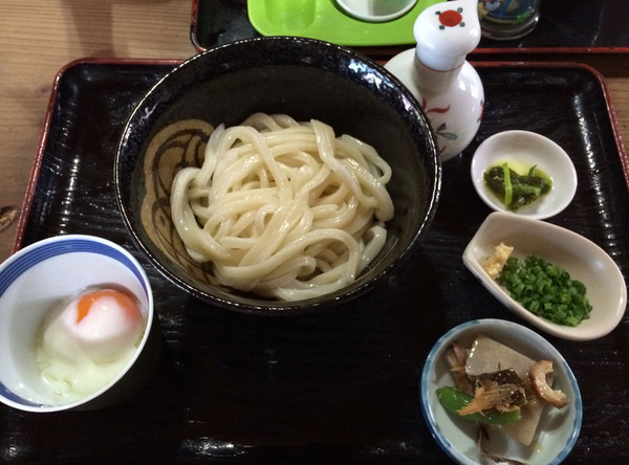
Query: What's the camera's distance to the udon noodle at 284,207? In centimeters, please. No need to be exact. Number only.
Result: 46
Query: If I'm looking through this camera, how far away is the chopped green onion at 546,290? In centimeters, please. No need to be exact. Number only.
Result: 48
Query: Work out how far the small condiment dish at 556,253 is from the camera's viewpoint. In centimeters, please. No need to be exact. Number only.
Result: 50
Query: what is distance of the pickled green vegetable at 463,399 to the camera
In centimeters, please. No need to be exact. Number only.
Result: 44
Query: Check: point 376,26 nearer than 39 cm to camera? Answer yes or no.
Result: No
Query: Identify the one closer to the camera: the bowl rim at 270,303 or the dark ceramic bowl at 295,96.
Result: bowl rim
Query: How far does point 180,185 lie from the point of view of this shot? In centimeters, please. No need to be exact. Number only.
Result: 47
Query: Could you estimate how far point 251,4 is from the camera? In centimeters, please. No need to be exact. Number only.
Result: 62
